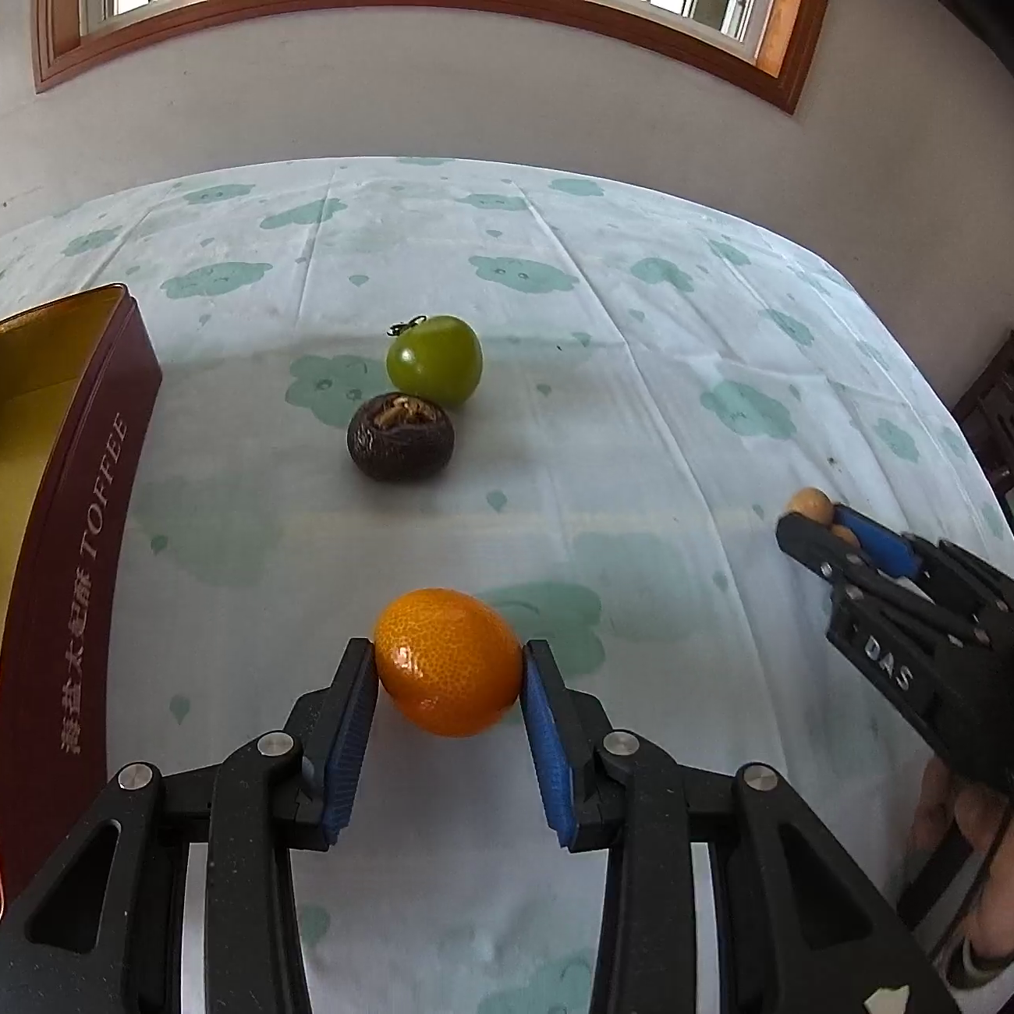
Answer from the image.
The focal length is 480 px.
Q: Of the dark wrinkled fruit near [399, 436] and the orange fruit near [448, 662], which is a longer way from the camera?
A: the dark wrinkled fruit
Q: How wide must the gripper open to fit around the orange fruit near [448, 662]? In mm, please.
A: approximately 32 mm
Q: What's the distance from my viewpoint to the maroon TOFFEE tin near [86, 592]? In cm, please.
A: approximately 11.5 cm
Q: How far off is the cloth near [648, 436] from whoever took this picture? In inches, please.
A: approximately 7.6 in
